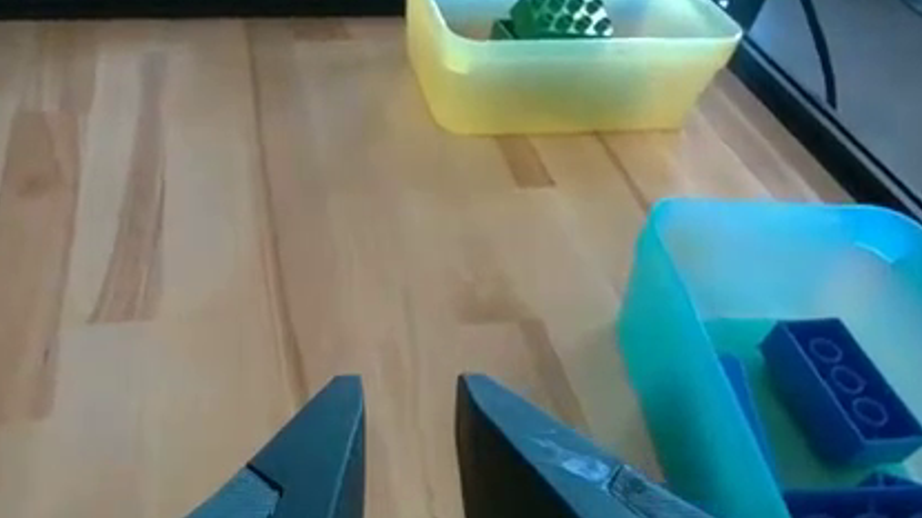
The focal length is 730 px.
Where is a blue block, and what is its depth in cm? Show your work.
Position in the image: (854, 416)
Edges: (798, 425), (875, 365)
Apparent size = √((875 − 798)² + (425 − 365)²) = 98 px
Actual size ≈ 4.3 cm
Depth = focal length × actual size / apparent size = 730 × 4.3 / 98 = 32.0 cm
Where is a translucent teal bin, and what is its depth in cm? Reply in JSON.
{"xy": [745, 263], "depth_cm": 32.9}
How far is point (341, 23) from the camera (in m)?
0.529
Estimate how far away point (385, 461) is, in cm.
28.7
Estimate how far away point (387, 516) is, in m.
0.271
